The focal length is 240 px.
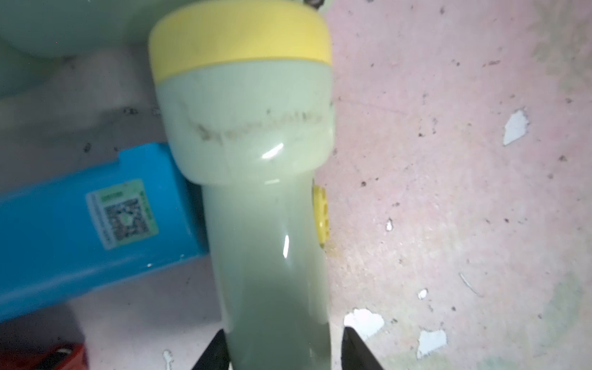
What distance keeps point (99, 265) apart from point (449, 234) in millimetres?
129

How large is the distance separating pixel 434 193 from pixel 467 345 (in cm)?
7.6

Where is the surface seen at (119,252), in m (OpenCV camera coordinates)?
(-0.049, 0.018, 0.064)

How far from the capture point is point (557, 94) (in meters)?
0.100

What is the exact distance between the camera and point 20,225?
0.199 ft

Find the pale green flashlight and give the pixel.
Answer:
(266,226)

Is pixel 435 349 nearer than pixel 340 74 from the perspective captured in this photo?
No

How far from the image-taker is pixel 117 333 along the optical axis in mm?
100

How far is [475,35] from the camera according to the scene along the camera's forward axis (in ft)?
0.307

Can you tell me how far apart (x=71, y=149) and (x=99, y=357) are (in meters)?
0.087

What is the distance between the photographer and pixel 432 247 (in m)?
0.107

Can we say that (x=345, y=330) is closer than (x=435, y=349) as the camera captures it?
Yes

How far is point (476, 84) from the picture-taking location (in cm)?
9.7

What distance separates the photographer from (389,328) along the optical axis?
11.2 cm

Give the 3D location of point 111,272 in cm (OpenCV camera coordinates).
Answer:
(-5.3, 2.3, 6.5)

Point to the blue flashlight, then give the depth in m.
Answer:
(43,233), 0.061 m

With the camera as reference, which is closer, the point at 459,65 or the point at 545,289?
the point at 459,65

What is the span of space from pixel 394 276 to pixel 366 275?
0.043 ft

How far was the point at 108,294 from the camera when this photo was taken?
0.317 ft
